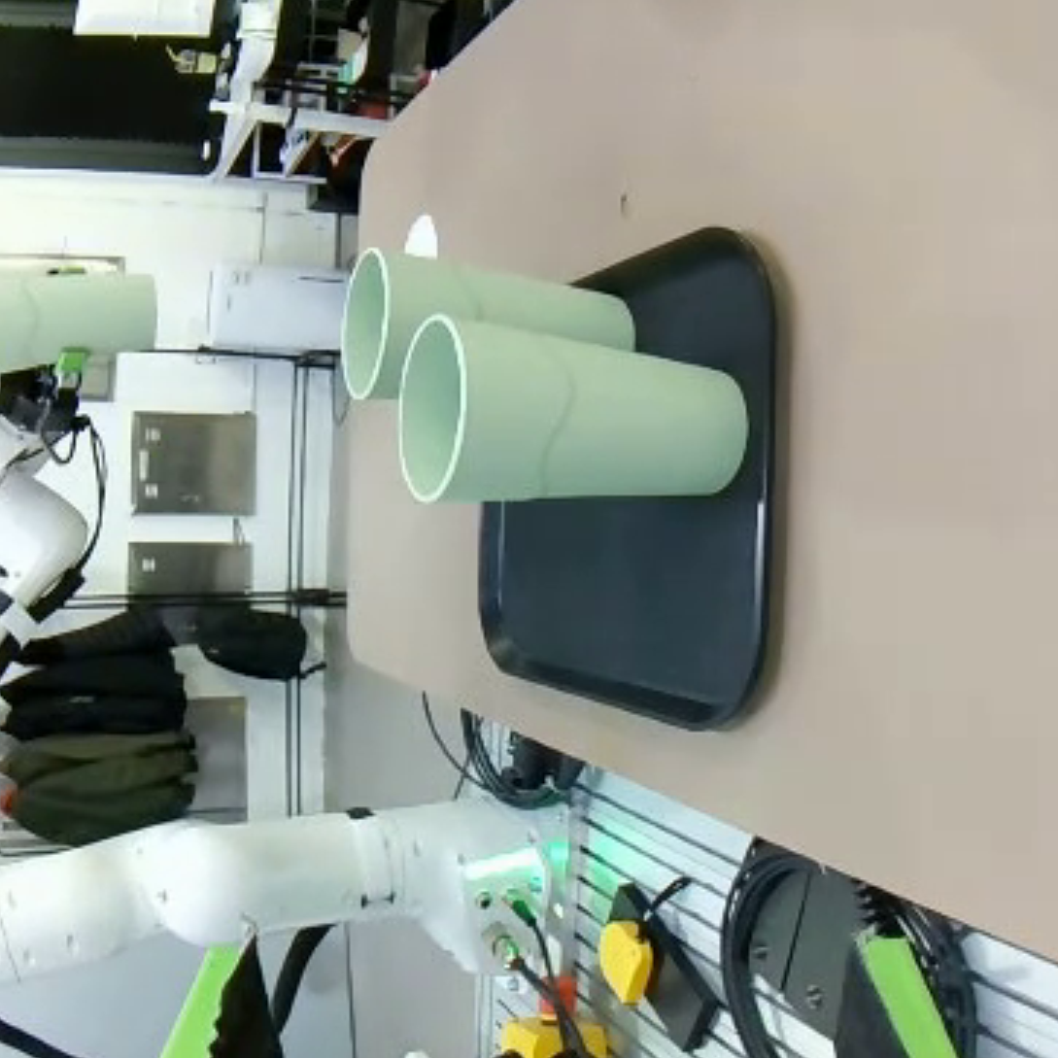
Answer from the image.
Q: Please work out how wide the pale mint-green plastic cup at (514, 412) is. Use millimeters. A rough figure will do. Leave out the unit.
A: 73
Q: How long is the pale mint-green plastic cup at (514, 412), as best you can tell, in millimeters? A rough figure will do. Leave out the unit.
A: 172
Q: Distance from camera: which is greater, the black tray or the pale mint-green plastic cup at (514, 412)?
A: black tray
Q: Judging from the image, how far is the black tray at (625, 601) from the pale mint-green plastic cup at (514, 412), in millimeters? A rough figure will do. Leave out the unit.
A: 208
